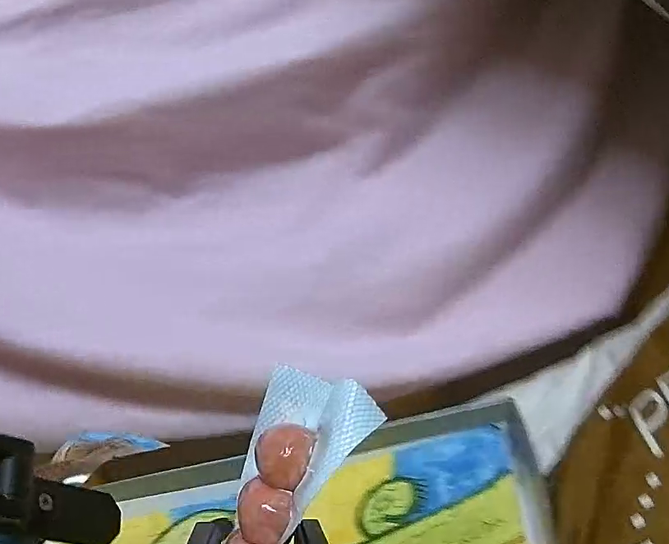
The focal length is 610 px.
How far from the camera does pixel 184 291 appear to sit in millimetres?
407

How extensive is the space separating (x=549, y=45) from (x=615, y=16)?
5.9cm

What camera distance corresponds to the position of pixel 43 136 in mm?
416

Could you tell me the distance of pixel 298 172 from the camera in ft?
1.43

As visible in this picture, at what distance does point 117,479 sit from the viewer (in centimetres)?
39.9

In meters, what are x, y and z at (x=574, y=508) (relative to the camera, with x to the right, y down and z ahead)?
(0.108, 0.098, 0.241)

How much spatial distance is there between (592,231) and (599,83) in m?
0.11

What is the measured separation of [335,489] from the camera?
0.34 m

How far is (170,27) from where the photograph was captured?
0.44 metres

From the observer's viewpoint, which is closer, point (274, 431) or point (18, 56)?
point (274, 431)

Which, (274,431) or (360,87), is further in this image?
(360,87)

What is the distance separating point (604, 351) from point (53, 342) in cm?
34.5

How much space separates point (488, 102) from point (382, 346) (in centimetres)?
19.3

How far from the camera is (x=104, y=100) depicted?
41.4 cm

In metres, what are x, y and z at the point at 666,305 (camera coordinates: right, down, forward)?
(0.159, 0.009, 0.263)

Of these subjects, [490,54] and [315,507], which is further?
[490,54]

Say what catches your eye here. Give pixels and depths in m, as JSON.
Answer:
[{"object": "tray", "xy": [529, 480], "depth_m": 0.273}, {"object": "sausage pack", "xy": [270, 504], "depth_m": 0.128}]

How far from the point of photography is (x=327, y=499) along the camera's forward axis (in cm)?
33.5
